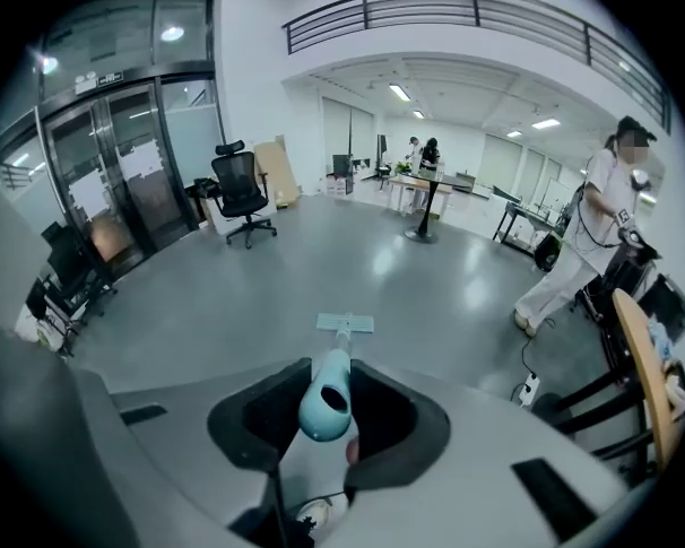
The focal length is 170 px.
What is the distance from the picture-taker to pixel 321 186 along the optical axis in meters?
3.776

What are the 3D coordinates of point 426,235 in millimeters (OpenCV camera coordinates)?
(1011, -461, 1918)

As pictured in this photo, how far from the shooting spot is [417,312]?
1.118 m

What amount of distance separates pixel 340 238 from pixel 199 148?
99.87 inches

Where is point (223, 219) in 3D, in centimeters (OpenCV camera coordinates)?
(-159.8, -73.5, 195.7)

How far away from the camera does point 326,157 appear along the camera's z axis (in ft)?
12.733

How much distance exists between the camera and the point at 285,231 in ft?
6.733

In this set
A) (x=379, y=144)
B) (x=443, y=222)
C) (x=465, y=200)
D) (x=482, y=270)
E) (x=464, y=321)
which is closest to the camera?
(x=464, y=321)

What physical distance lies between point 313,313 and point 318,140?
12.426ft

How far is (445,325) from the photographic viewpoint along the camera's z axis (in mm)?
1024

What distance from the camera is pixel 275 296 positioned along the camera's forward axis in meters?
1.210

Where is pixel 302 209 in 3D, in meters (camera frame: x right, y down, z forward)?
(-0.656, -1.064, 2.672)

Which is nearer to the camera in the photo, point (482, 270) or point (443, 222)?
point (482, 270)

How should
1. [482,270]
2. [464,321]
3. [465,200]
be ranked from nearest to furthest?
[464,321] → [482,270] → [465,200]

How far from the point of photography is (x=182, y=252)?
1715 mm

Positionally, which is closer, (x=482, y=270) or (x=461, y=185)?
(x=461, y=185)

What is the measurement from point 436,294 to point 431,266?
1.239ft

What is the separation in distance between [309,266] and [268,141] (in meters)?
2.438

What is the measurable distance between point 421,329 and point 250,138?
332.0 centimetres

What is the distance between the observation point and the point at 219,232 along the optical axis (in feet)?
6.544

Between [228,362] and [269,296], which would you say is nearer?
[228,362]

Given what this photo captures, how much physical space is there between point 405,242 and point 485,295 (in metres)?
0.982

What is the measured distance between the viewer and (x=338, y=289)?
1276 mm
